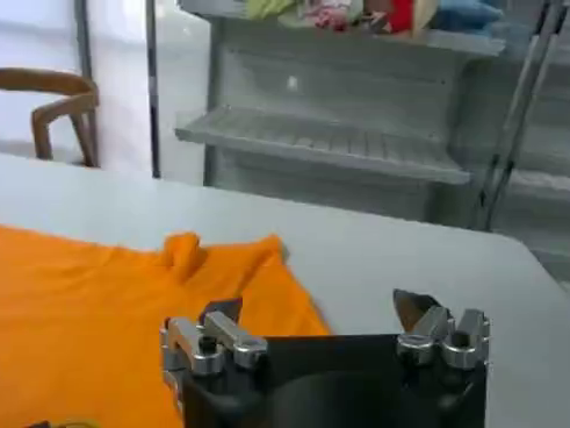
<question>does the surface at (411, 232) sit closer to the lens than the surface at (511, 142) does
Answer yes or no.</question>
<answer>Yes.</answer>
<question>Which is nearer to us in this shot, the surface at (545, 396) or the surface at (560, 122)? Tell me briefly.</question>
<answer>the surface at (545, 396)</answer>
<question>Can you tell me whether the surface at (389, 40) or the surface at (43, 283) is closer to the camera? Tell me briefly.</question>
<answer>Closer: the surface at (43, 283)</answer>
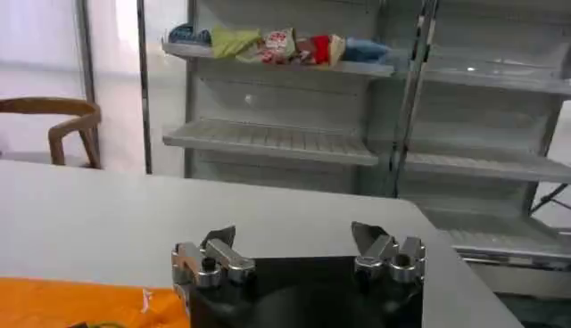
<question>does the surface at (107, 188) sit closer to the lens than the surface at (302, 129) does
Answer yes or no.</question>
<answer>Yes.</answer>
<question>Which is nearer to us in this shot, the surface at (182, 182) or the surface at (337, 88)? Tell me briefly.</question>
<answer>the surface at (182, 182)</answer>
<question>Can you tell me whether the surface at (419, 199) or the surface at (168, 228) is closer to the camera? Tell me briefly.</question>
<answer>Closer: the surface at (168, 228)</answer>
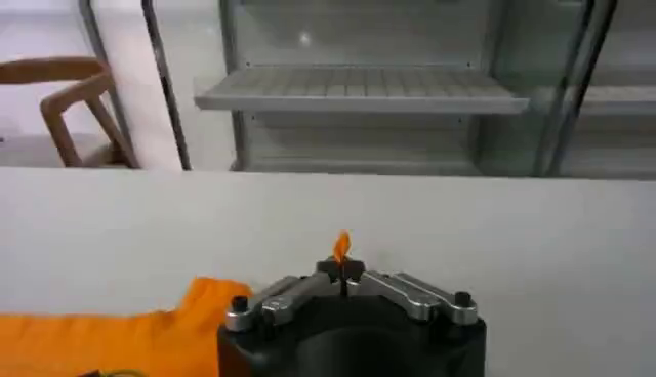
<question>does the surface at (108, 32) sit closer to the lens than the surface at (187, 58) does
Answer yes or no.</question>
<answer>No.</answer>
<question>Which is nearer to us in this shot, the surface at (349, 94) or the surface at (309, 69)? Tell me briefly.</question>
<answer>the surface at (349, 94)</answer>
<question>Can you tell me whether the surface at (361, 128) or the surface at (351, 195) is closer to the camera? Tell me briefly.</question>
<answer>Closer: the surface at (351, 195)</answer>
